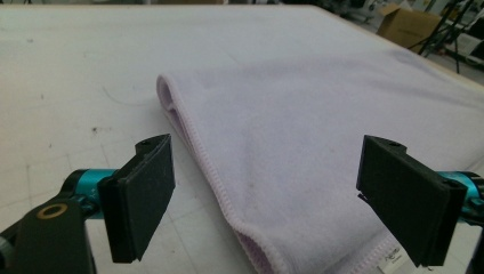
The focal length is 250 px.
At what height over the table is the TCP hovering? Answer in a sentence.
The fingertips are 2.1 in off the table.
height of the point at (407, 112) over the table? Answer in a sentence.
Measured up from the table, the point at (407, 112) is at 0.0 in.
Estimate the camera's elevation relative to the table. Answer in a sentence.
The lens's height over the table is 5.2 in.
